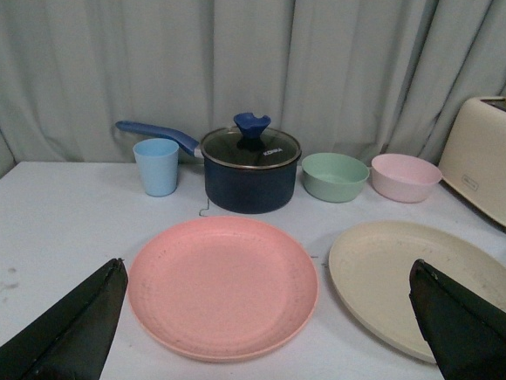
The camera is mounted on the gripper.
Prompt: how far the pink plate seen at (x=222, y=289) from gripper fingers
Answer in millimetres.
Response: About 346 millimetres straight-line.

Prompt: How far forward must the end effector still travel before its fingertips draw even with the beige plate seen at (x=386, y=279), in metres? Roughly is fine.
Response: Roughly 0.25 metres.

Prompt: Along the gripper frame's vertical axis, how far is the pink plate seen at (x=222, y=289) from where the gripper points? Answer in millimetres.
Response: Move the gripper 254 millimetres down.

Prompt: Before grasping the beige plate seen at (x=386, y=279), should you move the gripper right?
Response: yes

